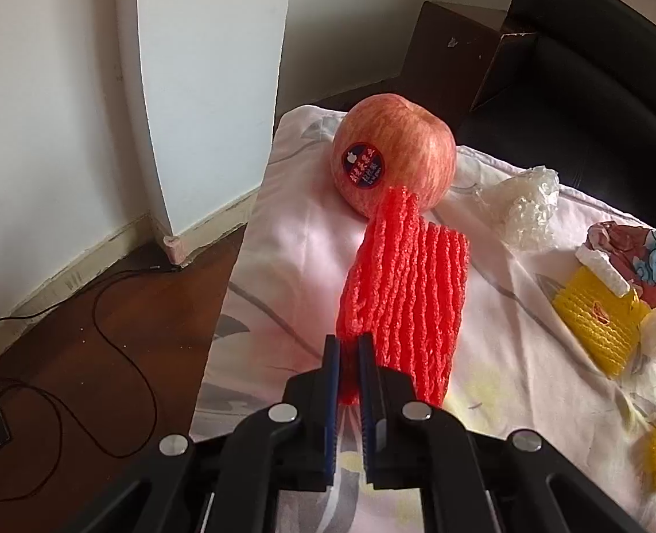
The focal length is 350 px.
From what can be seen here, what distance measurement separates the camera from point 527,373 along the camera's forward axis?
0.179 metres

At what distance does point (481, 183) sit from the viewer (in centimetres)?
26.4

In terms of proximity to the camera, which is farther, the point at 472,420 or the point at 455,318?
the point at 472,420

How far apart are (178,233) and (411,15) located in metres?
1.163

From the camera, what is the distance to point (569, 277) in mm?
227

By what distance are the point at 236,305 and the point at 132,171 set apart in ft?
1.924

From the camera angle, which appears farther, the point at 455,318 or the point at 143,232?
the point at 143,232

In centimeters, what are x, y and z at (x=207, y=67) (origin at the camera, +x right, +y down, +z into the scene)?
(-19.4, -30.9, 46.9)

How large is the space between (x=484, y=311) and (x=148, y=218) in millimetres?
719

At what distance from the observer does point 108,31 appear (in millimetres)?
372

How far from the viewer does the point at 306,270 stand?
0.625ft

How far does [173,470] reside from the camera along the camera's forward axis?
0.191 feet

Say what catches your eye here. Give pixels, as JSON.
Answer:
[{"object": "red foam net", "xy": [403, 298]}]

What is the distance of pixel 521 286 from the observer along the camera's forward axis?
0.212 metres

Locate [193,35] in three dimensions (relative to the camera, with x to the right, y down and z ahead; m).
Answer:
(-0.201, -0.331, 0.406)

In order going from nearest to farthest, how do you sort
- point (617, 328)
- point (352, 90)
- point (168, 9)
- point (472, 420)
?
point (472, 420), point (617, 328), point (168, 9), point (352, 90)

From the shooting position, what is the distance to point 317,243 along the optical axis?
0.203 m
